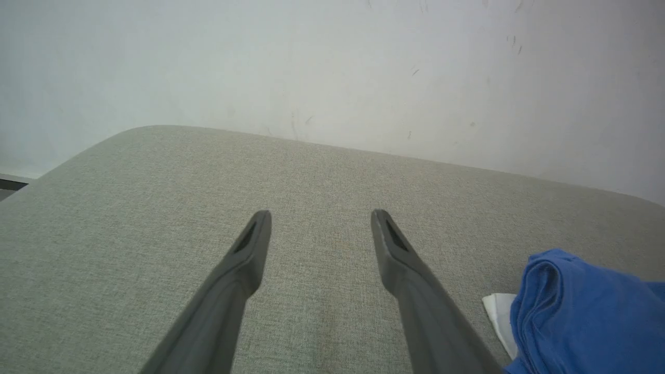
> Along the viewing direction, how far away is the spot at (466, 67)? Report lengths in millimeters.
Roughly 493 mm from the viewpoint.
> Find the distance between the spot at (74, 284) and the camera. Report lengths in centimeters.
Roughly 19 cm.
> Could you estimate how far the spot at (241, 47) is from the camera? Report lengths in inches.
Its depth is about 20 in.
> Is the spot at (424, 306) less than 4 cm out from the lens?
no
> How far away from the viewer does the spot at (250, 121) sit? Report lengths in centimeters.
60 cm or so.
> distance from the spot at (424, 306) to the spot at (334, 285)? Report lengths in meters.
I'd say 0.16 m.
